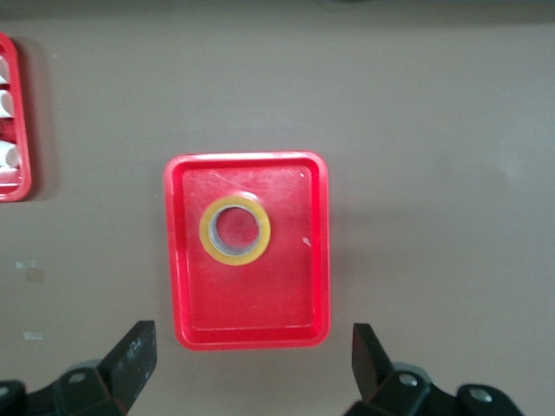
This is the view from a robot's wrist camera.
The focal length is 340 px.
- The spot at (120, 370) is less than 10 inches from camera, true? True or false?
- true
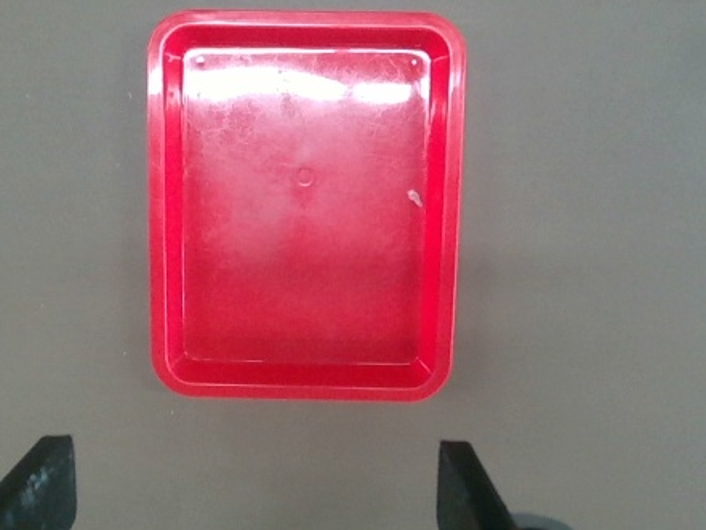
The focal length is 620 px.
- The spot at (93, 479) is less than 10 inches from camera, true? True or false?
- false
